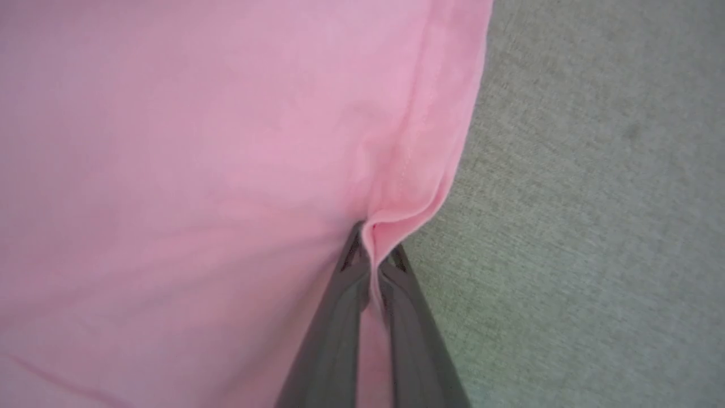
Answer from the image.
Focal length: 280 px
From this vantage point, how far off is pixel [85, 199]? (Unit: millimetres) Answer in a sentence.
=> From the look of it, pixel [85, 199] is 89 millimetres from the camera.
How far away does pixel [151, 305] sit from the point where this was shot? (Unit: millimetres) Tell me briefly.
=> The range from the camera to pixel [151, 305] is 91 millimetres.
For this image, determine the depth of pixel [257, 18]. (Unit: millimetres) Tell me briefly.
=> The distance from the camera to pixel [257, 18] is 92 millimetres.
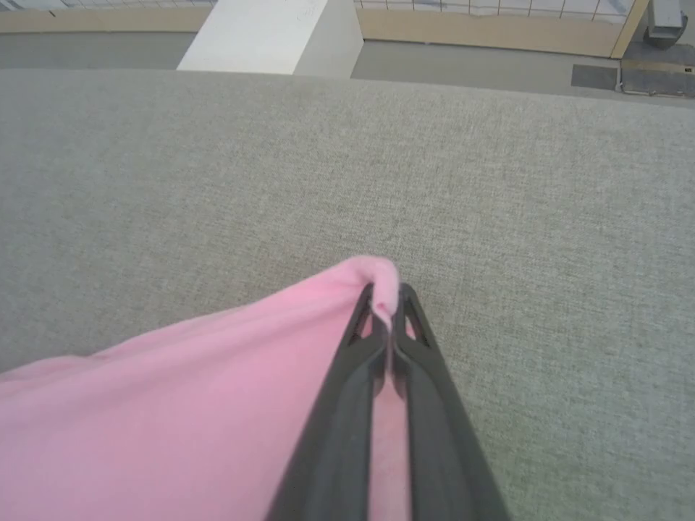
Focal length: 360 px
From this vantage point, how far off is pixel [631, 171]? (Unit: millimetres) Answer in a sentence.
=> From the look of it, pixel [631, 171] is 145 millimetres from the camera.
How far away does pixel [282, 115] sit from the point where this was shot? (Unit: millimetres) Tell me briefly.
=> The range from the camera to pixel [282, 115] is 206 millimetres.
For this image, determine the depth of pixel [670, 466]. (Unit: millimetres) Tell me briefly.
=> The distance from the camera to pixel [670, 466] is 103 millimetres.
